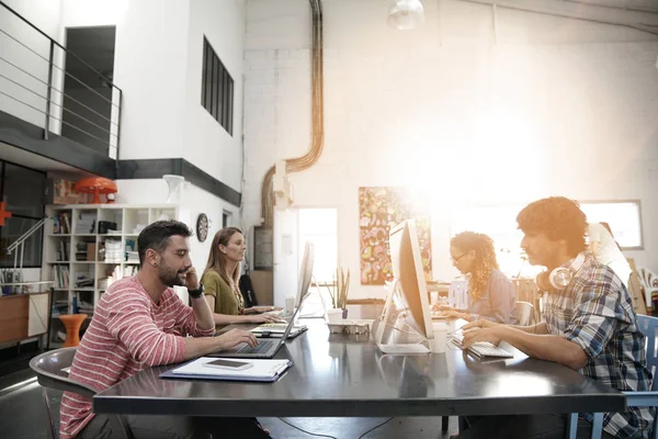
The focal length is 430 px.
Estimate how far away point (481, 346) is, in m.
1.42
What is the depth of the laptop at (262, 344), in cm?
143.1
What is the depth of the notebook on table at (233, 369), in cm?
110.6
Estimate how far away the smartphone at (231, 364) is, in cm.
117.7
